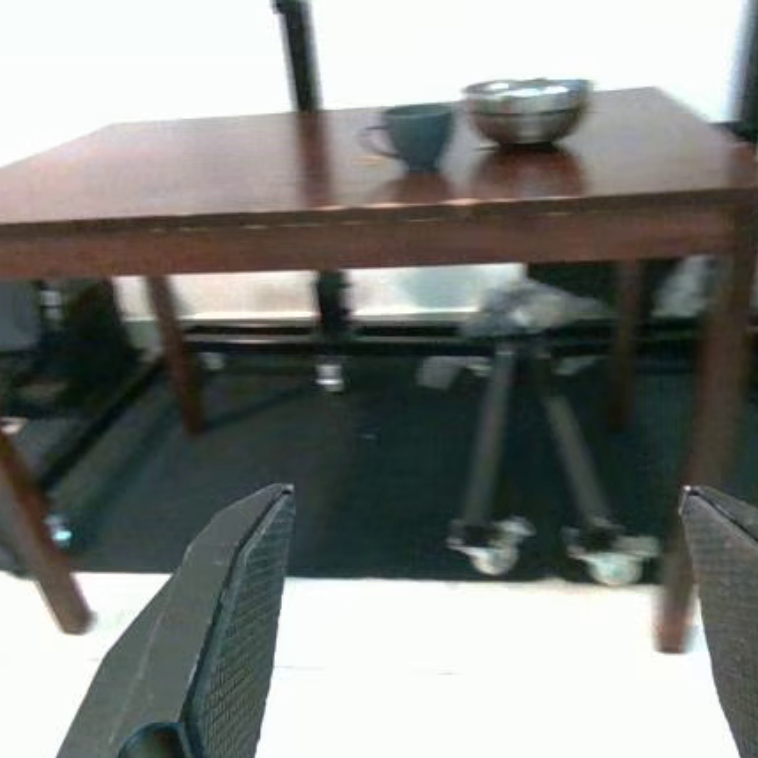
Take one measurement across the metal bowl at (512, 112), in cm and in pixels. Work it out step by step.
Actual span: about 13.6 cm
Opposite edges: (466, 110), (583, 115)
Apparent span = sqrt((583 - 466)^2 + (115 - 110)^2) = 117 px
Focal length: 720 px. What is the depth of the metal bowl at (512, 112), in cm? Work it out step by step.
Distance = focal length * actual span / apparent span = 720 * 13.6 / 117 = 83.7 cm
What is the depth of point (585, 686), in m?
0.966
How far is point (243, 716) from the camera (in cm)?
8.2
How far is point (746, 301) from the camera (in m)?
0.712
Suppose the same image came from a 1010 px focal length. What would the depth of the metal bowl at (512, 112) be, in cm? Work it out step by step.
Distance = focal length * actual span / apparent span = 1010 * 13.6 / 117 = 117.4 cm
